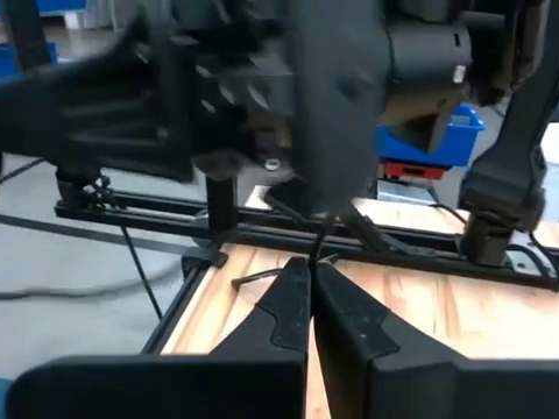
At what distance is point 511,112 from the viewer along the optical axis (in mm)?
411

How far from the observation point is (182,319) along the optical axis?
422 mm

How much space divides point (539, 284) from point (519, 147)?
0.189m

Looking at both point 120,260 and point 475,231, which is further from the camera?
point 120,260

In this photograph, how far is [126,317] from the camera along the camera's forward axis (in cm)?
138.7

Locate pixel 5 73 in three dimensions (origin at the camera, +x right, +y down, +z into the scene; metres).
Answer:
(-2.254, -1.114, 3.042)

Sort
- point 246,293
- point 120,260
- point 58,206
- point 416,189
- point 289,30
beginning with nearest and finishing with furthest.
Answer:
point 289,30, point 246,293, point 58,206, point 120,260, point 416,189

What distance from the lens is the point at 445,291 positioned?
477 millimetres

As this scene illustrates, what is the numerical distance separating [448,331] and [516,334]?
0.075 meters

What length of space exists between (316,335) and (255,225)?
1.574 feet

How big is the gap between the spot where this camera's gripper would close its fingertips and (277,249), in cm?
43.0

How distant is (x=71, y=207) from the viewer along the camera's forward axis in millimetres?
576

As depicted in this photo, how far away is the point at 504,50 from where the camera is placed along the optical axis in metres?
0.178

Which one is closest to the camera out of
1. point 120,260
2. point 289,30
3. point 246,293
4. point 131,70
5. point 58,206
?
point 289,30

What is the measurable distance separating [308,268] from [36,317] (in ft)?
5.262

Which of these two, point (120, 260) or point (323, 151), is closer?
point (323, 151)

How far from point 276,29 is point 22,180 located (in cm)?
268.1

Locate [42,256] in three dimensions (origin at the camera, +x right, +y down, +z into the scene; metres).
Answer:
(-1.063, 0.212, 1.662)

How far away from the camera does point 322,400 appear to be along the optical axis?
0.345 metres

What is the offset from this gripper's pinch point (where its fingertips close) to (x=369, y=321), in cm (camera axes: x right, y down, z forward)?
(0.7, 0.2, -4.0)

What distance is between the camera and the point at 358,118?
0.074 metres

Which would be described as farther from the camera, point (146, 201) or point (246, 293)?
point (146, 201)

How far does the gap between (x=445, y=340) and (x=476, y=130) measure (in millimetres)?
1562

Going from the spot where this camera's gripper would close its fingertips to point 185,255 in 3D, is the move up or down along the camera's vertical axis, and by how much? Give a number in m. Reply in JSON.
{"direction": "down", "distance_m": 0.044}

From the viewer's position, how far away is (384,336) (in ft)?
0.210

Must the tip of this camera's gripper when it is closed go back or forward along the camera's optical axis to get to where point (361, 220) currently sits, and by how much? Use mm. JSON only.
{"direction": "forward", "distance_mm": 387}

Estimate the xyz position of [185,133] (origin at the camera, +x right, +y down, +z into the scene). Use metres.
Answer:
(-0.029, -0.023, 0.115)
